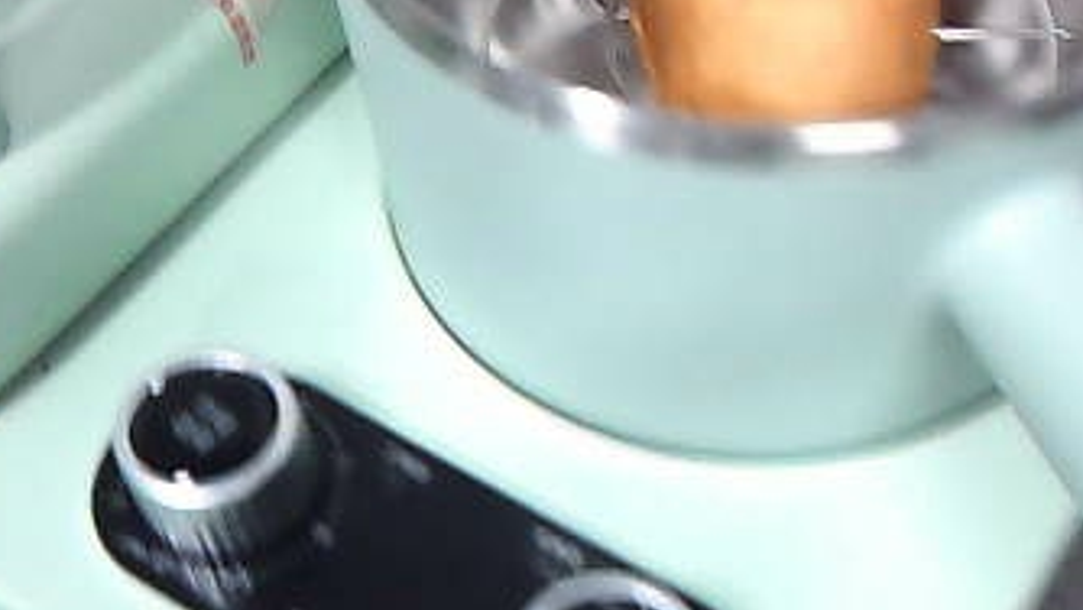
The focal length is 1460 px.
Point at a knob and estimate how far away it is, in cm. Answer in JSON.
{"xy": [218, 459], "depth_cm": 25.7}
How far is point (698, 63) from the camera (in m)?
0.23
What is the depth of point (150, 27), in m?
0.29
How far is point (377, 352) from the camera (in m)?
0.29
